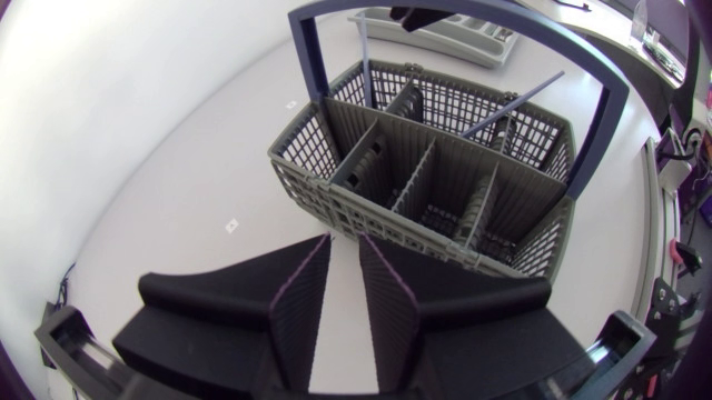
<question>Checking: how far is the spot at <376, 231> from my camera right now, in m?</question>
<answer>0.18 m</answer>
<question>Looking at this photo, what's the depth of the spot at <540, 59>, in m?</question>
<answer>0.38 m</answer>
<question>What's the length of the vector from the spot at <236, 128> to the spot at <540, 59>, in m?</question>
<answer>0.65 m</answer>
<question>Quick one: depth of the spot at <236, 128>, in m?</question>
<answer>0.43 m</answer>
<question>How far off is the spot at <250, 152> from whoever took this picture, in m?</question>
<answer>0.38 m</answer>
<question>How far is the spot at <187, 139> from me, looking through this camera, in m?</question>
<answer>0.46 m</answer>
